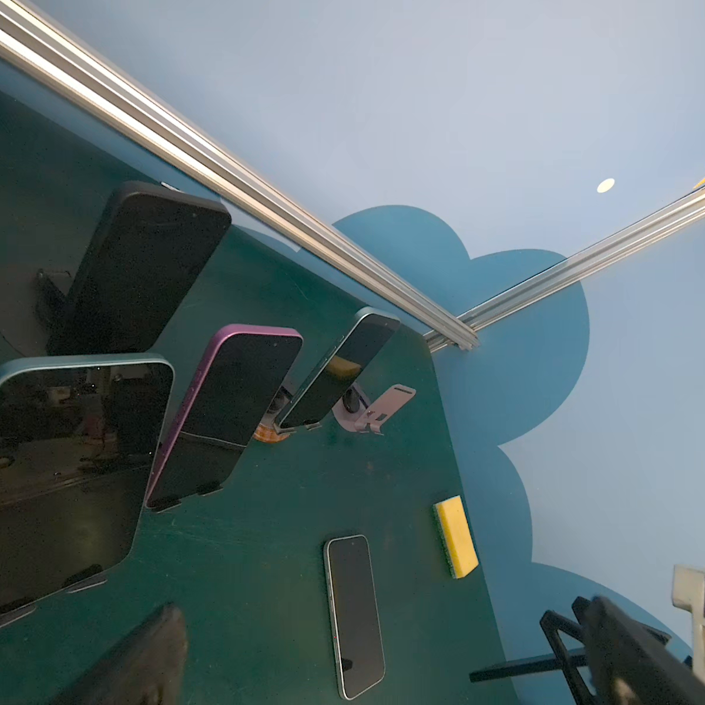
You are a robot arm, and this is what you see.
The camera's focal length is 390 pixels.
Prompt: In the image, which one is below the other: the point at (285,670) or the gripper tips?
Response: the point at (285,670)

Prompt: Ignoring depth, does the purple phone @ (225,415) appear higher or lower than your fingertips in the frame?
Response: higher

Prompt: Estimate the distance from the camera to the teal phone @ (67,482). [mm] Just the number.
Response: 187

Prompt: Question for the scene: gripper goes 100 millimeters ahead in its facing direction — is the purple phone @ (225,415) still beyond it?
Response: yes

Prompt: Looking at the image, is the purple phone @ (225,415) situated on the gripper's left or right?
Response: left

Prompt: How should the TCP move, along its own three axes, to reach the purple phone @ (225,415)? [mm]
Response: left: 101; down: 41; forward: 165

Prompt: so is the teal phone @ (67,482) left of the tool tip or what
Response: yes

